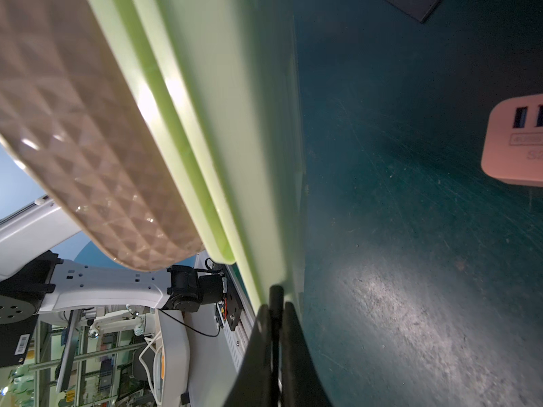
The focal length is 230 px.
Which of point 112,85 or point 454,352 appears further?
point 454,352

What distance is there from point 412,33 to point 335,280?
0.271 metres

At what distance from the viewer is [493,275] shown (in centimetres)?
17.0

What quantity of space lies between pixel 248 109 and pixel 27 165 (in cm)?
6.7

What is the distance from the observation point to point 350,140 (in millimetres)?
288

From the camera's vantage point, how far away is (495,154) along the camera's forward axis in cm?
15.0

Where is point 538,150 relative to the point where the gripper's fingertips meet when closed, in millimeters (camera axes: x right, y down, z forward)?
(157, -75, 36)

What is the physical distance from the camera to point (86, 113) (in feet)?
0.213

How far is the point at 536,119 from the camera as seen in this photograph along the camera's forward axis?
0.135m

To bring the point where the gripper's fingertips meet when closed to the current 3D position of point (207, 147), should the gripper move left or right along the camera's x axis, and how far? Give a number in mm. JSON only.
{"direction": "left", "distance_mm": 18}

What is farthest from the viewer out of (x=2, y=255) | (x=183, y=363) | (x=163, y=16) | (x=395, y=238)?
(x=183, y=363)

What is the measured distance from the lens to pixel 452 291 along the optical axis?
19.0cm

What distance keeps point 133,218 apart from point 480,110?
25.0 cm

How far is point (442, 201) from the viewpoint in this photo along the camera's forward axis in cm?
19.9

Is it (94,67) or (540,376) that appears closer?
(94,67)

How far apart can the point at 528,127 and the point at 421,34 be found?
0.466 feet

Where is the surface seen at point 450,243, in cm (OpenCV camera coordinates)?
(15.0, 3.1, 19.3)

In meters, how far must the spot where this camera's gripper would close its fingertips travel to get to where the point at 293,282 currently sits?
0.017

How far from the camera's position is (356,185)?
0.907ft

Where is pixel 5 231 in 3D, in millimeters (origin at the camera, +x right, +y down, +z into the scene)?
(-347, 33, 300)

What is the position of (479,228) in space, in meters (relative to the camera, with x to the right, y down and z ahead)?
(0.161, 0.017, 0.178)

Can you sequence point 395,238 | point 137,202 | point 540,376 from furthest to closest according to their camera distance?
1. point 395,238
2. point 540,376
3. point 137,202

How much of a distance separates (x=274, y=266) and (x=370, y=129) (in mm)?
232

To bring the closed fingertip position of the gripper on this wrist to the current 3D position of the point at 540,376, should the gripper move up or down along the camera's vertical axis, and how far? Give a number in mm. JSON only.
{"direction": "down", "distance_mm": 56}

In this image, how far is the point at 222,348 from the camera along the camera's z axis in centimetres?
58.7

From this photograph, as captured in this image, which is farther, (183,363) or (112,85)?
(183,363)

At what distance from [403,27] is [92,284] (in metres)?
0.592
